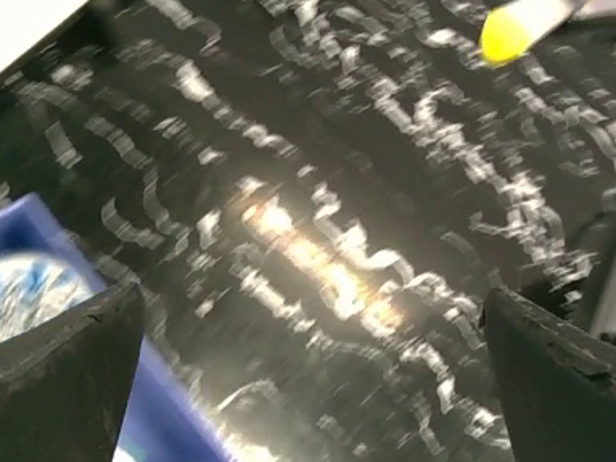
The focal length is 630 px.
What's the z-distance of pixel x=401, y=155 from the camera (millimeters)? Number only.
497

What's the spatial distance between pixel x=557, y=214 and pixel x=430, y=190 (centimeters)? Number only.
14.0

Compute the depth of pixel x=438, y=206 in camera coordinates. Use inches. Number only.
19.7

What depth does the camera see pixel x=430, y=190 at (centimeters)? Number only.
50.0

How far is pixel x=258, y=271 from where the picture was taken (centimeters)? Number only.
41.8

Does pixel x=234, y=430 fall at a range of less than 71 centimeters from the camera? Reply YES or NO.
YES

